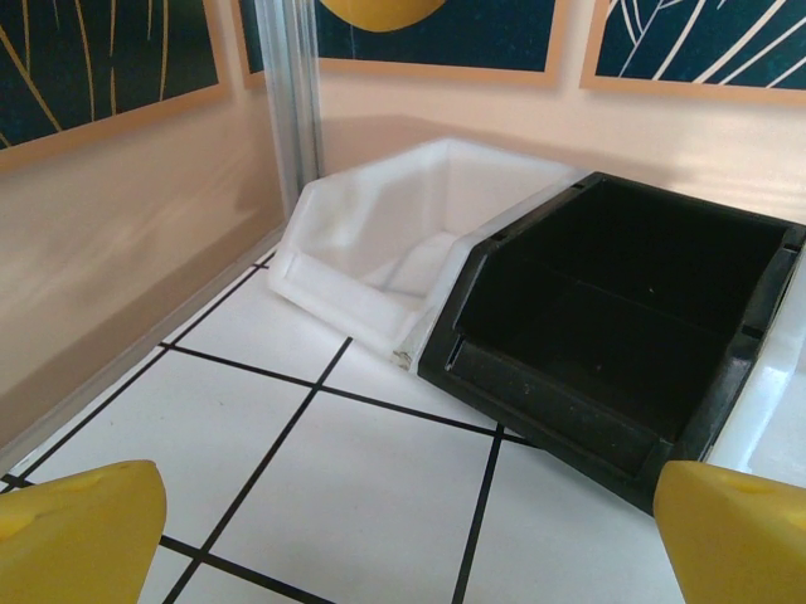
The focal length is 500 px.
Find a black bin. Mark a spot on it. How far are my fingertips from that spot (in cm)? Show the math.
Where the fingertips would meet: at (408, 486), depth: about 9.4 cm
Black bin: at (602, 326), depth: about 31.5 cm
Forward = object depth - fingertip depth = 31.5 - 9.4 = 22.1 cm
Right of the fingertips: about 12.7 cm
Down from the fingertips: about -2.0 cm
Distance = sqrt(forward^2 + right^2 + down^2) = sqrt(22.1^2 + 12.7^2 + (-2.0)^2) = 25.6 cm
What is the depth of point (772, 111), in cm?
38.9
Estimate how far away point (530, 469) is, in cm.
22.8
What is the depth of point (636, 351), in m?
0.295
